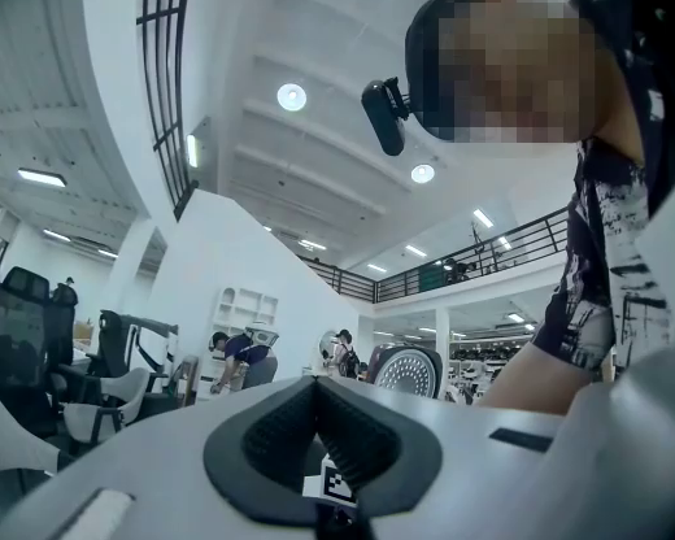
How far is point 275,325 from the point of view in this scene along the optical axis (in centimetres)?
316.7

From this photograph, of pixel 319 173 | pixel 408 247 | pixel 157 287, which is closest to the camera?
pixel 157 287

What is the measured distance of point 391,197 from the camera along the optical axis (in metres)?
6.67

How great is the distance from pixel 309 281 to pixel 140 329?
291.8cm

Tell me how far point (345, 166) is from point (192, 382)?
6.36m

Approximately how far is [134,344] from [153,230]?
174.2cm

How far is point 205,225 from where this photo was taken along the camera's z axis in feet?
9.94

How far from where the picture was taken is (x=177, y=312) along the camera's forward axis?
2.37 meters

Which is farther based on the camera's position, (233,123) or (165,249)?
(233,123)

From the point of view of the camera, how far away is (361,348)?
7214mm

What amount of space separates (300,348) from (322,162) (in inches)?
203.72

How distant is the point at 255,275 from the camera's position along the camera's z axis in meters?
3.21

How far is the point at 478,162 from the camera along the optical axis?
4.47 meters

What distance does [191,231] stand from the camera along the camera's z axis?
9.436 feet

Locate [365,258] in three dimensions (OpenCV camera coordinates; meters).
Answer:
(1.153, -0.457, 8.101)

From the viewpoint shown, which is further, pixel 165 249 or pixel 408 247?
pixel 408 247

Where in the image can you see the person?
(600, 251)

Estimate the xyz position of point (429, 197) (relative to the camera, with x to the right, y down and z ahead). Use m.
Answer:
(2.884, -2.249, 5.817)
